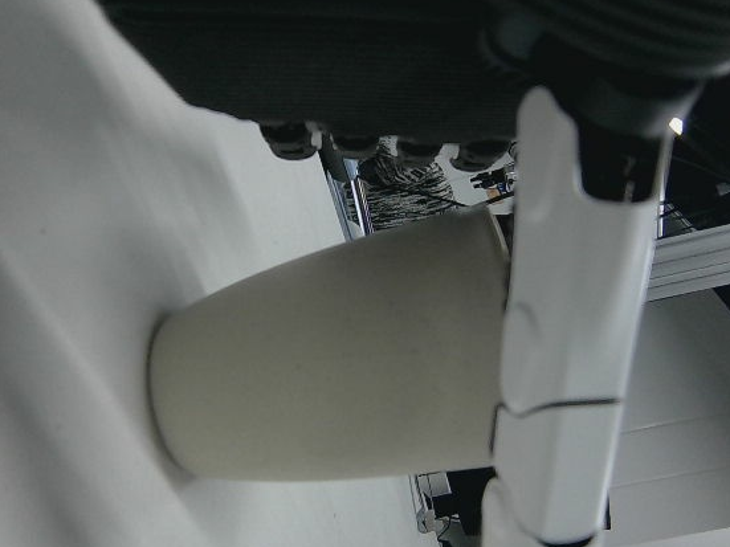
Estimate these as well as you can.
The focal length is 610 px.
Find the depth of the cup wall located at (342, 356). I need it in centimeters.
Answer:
Around 15.5cm
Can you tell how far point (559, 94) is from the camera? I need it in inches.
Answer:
Around 2.9in
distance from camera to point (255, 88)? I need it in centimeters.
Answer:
Around 8.7cm
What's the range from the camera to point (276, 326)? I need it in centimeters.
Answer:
Around 16.3cm
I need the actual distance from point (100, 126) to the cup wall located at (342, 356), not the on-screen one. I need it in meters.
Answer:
Around 0.101m
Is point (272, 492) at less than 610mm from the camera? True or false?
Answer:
True
